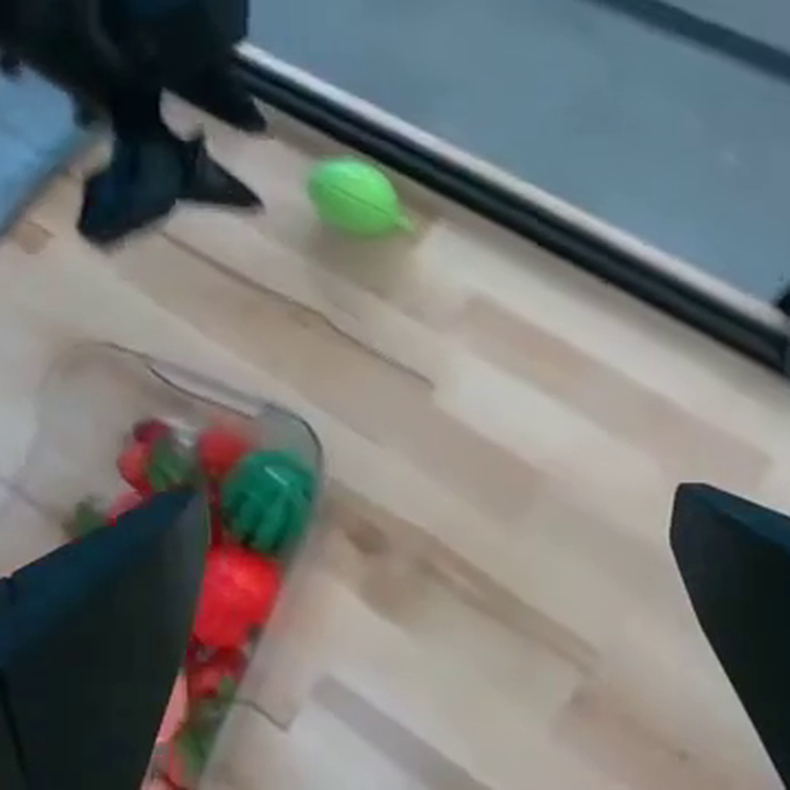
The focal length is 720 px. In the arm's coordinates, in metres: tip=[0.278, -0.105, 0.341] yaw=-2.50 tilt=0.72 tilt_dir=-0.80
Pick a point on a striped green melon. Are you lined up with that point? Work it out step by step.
Striped green melon: pixel (271, 494)
Spot straight below the gripper: (476, 621)
Offset right in the picture: about -0.118 m
Offset up in the picture: about 0.069 m
Picture right, in the arm's axes = (cos(yaw), sin(yaw)) = (cos(-2.50), sin(-2.50)) = (-0.801, -0.598)
Picture up, in the arm's axes = (-sin(yaw), cos(yaw)) = (0.598, -0.801)
Move = offset right * picture right + offset up * picture up = -0.118 * (-0.801, -0.598) + 0.069 * (0.598, -0.801) = (0.136, 0.015) m
New position = tip + move = (0.278, -0.105) + (0.136, 0.015) = (0.414, -0.090) m
Length of the move = sqrt(0.136^2 + 0.015^2) = 0.137 m
Lined up (within 0.02 m)? 0.137 >= 0.02, so no
